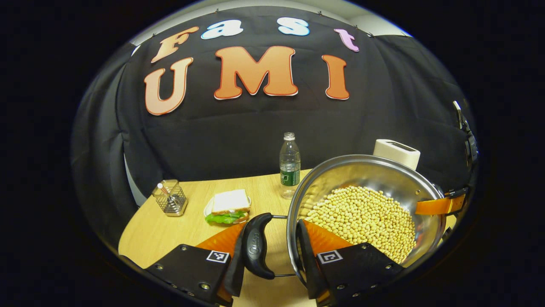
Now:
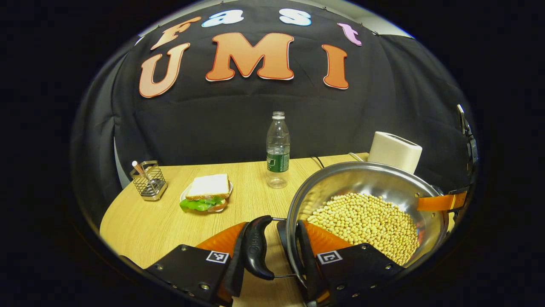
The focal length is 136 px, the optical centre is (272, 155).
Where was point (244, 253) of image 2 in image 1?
on the gripper
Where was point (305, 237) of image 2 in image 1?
on the gripper
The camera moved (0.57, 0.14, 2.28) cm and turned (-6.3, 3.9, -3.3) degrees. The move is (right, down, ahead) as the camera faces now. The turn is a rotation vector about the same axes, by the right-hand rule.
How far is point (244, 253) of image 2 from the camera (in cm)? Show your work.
Same point in image 1: it moves with the camera, so can't triangulate
Depth by eye ≈ 7.5 cm
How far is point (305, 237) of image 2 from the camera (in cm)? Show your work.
Same point in image 1: it moves with the camera, so can't triangulate
Depth by eye ≈ 9.2 cm
